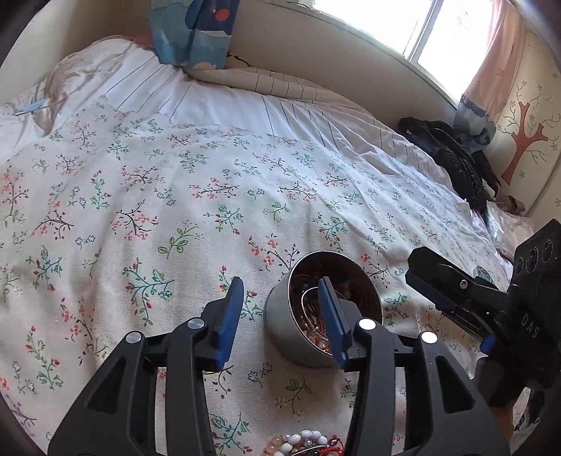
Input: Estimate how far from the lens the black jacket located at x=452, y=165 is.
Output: 67.5 cm
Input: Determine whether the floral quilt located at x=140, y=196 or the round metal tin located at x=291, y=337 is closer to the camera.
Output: the round metal tin
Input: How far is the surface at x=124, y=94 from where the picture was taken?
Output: 34.4 cm
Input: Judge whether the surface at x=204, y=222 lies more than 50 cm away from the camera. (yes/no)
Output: no
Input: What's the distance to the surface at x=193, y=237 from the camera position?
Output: 19.3 cm
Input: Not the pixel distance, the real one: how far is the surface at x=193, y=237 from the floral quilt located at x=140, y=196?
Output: 8.8 cm
